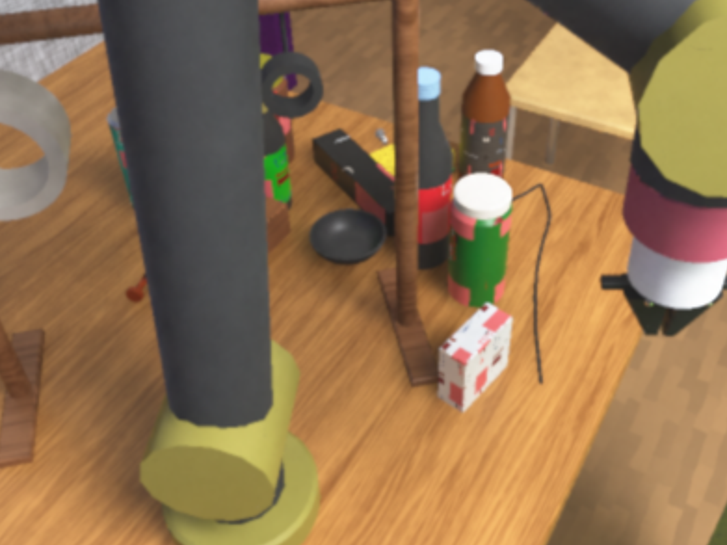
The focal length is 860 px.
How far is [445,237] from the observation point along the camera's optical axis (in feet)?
3.079

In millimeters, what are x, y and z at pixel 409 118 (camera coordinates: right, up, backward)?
(39, 127, -702)

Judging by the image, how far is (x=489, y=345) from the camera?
790 millimetres

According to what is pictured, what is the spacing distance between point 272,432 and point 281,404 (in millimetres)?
28

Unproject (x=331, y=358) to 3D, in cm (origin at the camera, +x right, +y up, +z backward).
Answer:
(-3.1, -8.7, -87.1)

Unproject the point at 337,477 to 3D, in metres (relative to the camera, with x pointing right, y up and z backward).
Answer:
(-0.023, -0.183, -0.772)

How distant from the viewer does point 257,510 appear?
2.142ft

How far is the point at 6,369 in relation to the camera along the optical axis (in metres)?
0.807

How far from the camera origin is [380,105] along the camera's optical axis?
2.795 metres

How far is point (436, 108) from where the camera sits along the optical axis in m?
0.831

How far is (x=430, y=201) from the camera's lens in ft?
2.916

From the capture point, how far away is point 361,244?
0.985 m

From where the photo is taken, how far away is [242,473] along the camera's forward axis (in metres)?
0.619
